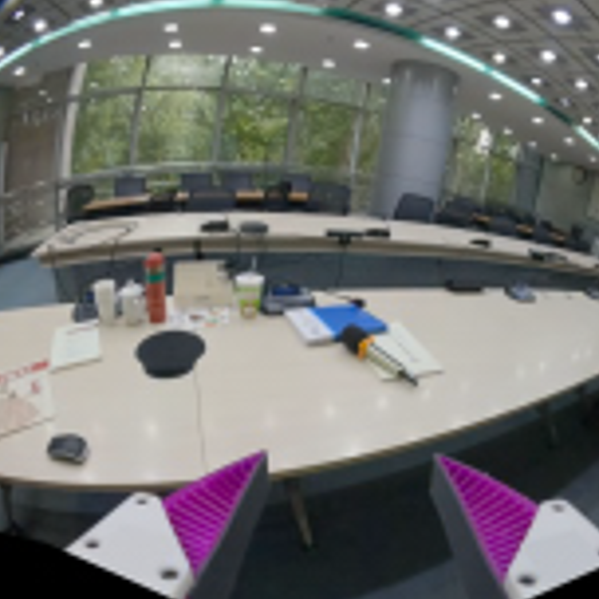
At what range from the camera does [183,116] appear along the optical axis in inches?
185.49

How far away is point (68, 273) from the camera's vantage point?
217.6 centimetres

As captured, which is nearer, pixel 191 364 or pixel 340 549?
pixel 191 364

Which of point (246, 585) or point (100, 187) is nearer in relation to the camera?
point (246, 585)

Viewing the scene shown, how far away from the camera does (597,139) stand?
428.2 centimetres

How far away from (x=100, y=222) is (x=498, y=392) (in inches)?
119.21

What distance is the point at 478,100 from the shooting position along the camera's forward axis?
475.4cm

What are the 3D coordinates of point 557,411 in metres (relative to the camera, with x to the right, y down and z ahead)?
(1.887, 0.807, 1.921)

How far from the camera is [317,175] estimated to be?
19.466 feet

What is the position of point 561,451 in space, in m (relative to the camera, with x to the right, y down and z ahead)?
(1.637, 0.947, 1.554)

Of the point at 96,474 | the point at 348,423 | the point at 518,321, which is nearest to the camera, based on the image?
the point at 96,474

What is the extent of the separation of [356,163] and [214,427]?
6186 millimetres

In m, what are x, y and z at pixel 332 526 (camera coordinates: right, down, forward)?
(0.113, 0.970, 1.251)

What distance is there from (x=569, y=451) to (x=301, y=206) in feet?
12.647

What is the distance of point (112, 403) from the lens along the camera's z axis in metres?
0.709

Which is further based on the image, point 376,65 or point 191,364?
point 376,65

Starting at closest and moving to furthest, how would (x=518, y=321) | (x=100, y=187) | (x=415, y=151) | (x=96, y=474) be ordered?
(x=96, y=474)
(x=518, y=321)
(x=415, y=151)
(x=100, y=187)

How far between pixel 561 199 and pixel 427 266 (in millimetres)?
7479

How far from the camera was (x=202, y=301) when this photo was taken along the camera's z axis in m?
1.200

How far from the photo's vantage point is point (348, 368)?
0.934 meters

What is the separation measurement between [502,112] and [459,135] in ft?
4.227

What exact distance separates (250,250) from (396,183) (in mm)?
2982

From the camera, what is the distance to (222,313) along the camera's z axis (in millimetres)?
1181
